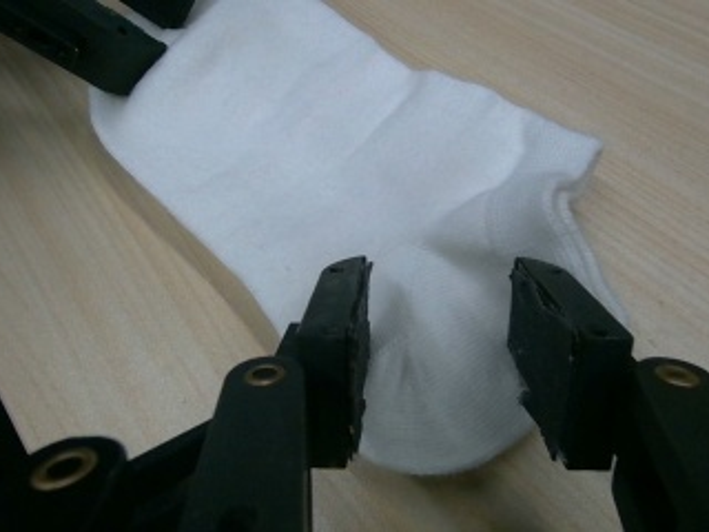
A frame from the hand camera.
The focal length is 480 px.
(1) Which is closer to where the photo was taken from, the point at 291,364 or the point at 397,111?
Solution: The nearer one is the point at 291,364.
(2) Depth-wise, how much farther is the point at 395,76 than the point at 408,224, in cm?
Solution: I'd say 3.0 cm.
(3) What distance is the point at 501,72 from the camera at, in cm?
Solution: The camera is 15.2 cm from the point at 501,72.
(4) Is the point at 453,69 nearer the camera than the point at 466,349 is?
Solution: No.
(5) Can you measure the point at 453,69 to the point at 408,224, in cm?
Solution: Best guess: 7.4 cm.
